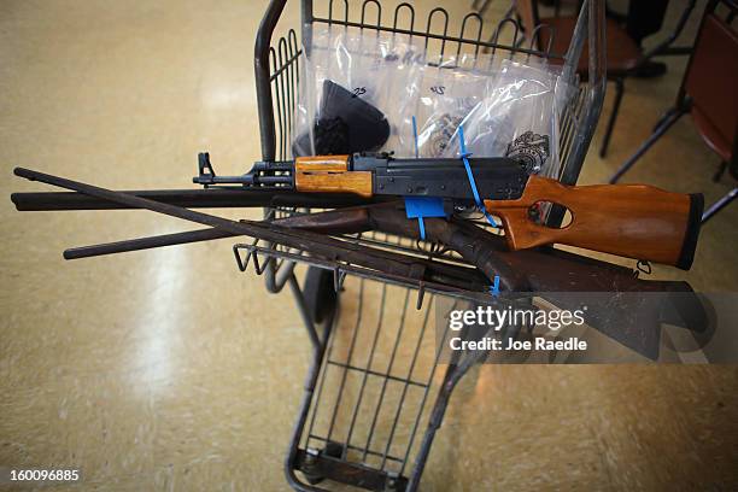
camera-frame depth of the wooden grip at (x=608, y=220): 104.2 centimeters
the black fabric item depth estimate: 123.9 centimeters
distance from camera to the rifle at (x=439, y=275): 106.7 centimeters
